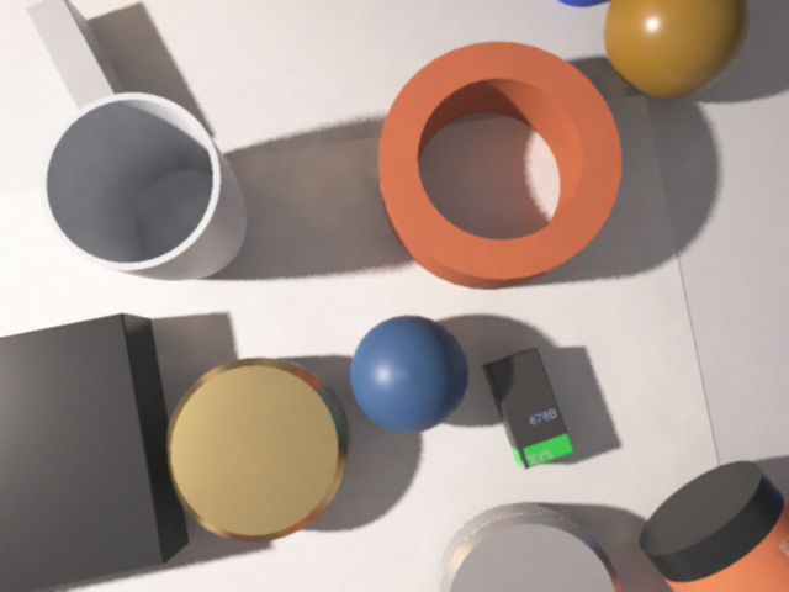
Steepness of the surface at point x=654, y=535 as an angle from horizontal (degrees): 90 degrees
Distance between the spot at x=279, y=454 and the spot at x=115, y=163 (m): 0.16 metres
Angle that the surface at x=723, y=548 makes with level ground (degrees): 16 degrees
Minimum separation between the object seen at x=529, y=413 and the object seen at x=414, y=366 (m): 0.01 metres
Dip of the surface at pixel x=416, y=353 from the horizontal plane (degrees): 21 degrees
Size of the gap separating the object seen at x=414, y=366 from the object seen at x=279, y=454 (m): 0.01 metres
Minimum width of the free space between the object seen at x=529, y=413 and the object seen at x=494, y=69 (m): 0.03 metres
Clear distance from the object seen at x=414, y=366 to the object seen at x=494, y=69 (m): 0.02 metres
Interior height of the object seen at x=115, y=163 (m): 0.09 metres
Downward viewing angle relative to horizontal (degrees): 85 degrees
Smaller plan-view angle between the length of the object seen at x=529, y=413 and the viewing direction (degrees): 18 degrees
